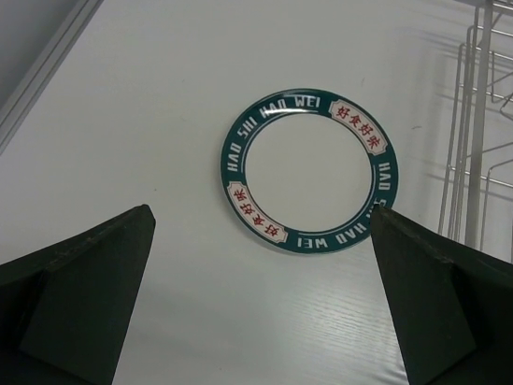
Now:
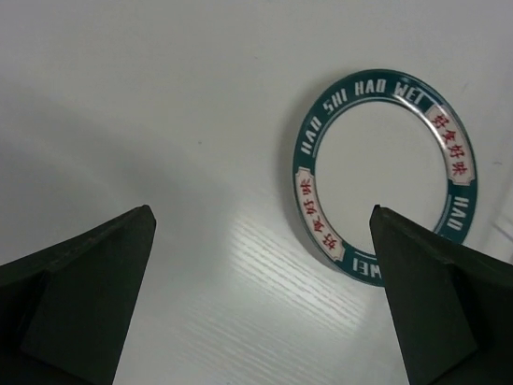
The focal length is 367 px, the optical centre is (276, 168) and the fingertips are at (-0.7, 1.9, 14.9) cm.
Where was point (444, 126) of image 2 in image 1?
[348, 115]
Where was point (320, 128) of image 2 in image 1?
[240, 150]
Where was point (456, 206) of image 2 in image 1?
[381, 171]
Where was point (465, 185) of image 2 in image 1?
[383, 152]
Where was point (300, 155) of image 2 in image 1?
[228, 173]
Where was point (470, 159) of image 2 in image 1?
[379, 131]
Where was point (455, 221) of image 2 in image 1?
[384, 183]
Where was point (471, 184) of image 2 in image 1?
[387, 149]
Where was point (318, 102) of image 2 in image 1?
[231, 132]
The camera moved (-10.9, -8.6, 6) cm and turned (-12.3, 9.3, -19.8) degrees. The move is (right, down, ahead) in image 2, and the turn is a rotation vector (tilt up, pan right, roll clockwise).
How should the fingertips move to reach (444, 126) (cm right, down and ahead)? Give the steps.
In image 1: (348, 115)
Lens distortion: small
Without the rotation = (348, 115) rotated by (12.3, -9.3, 19.8) degrees = (318, 53)
Parallax in x = 318 - 444 = -126 px
Pixels from centre = 318 - 276 = 42 px
Depth = (focal length × move right - pixels from centre × move ahead) / parallax = (367 × (-10.9) - 42 × 6) / (-126) = (-4000.3 - 252) / (-126) = -4252.3 / (-126) = 33.7 cm
Right of the camera = (x - centre x) × depth / focal length = (444 - 276) × 33.7 / 367 = 15.4 cm
Down from the camera = (y - centre y) × depth / focal length = (126 - 168) × 33.7 / 367 = -3.9 cm
Offset = (right, down, depth) - fingertips = (15.4, -3.9, 33.7) - (-0.7, 1.9, 14.9) = (16.1, -5.8, 18.8) cm
Would the fingertips close on that exact spot? no
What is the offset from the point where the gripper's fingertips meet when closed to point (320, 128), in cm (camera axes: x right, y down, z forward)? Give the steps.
In image 1: (240, 150)
Lens distortion: small
Without the rotation = (240, 150) rotated by (12.3, -9.3, 19.8) degrees = (200, 46)
Parallax in x = 200 - 320 = -120 px
Pixels from centre = 200 - 276 = -76 px
Depth = (focal length × move right - pixels from centre × move ahead) / parallax = (367 × (-10.9) - (-76) × 6) / (-120) = (-4000.3 - (-456)) / (-120) = -3544.3 / (-120) = 29.5 cm
Right of the camera = (x - centre x) × depth / focal length = (320 - 276) × 29.5 / 367 = 3.5 cm
Down from the camera = (y - centre y) × depth / focal length = (128 - 168) × 29.5 / 367 = -3.2 cm
Offset = (right, down, depth) - fingertips = (3.5, -3.2, 29.5) - (-0.7, 1.9, 14.9) = (4.2, -5.1, 14.6) cm
Would the fingertips close on that exact spot? no
